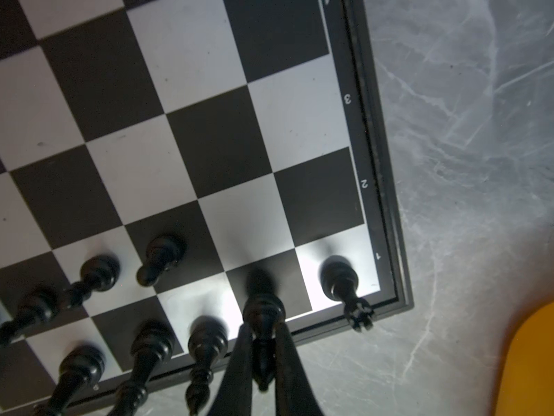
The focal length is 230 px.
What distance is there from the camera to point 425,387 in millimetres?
173

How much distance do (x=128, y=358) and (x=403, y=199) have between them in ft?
0.561

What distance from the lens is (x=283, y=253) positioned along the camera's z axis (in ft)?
0.374

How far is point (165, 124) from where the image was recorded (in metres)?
0.095

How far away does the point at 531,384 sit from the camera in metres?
0.150

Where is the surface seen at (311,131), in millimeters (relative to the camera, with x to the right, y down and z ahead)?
(14, -31, 102)

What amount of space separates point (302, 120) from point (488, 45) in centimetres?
10.4

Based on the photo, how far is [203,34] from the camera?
88mm

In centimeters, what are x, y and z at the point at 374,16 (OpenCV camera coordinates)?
(4.6, -8.5, 11.2)

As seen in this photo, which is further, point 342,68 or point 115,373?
point 115,373

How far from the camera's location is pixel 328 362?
16.0cm

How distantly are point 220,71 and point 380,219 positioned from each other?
95 millimetres

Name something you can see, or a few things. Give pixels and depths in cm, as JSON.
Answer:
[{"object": "corner black rook", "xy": [341, 279], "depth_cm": 11.2}]

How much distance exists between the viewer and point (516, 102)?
129 mm

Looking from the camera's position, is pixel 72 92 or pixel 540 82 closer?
pixel 72 92

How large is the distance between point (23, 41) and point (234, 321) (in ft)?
0.466

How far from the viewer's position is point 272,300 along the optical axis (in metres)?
0.105

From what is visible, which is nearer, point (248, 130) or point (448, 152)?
point (248, 130)
